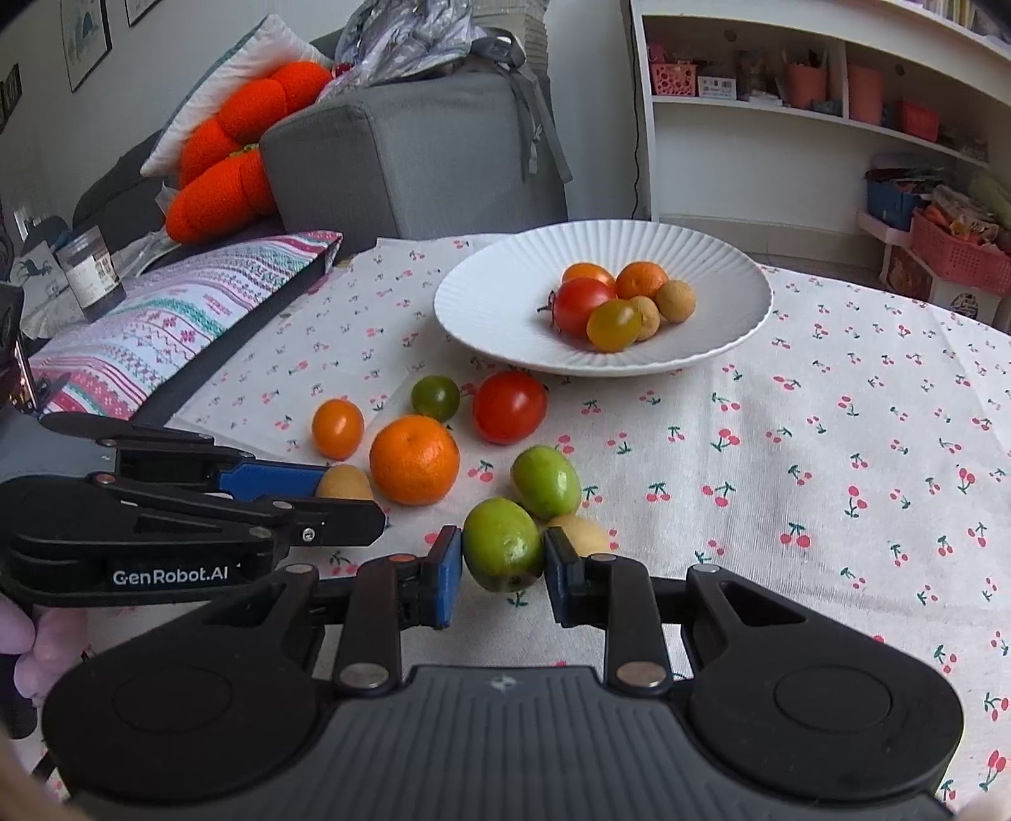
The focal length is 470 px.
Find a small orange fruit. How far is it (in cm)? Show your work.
Position in the image: (412, 457)
Endpoints: (369, 460), (459, 460)
Size in the image = 459 - 369 = 90 px
True size: about 4.0 cm
Depth = focal length * true size / size in the image = 470 * 4.0 / 90 = 20.9 cm
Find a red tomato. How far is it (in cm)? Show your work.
Position in the image: (510, 400)
Endpoints: (472, 408), (546, 408)
Size in the image = 546 - 472 = 74 px
True size: about 3.6 cm
Depth = focal length * true size / size in the image = 470 * 3.6 / 74 = 22.9 cm
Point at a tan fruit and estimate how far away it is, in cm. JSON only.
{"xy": [675, 297], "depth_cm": 25.4}
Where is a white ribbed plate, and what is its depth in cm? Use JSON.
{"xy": [490, 297], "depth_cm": 30.5}
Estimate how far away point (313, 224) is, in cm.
50.9
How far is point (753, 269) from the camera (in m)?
0.257
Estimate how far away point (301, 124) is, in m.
0.415
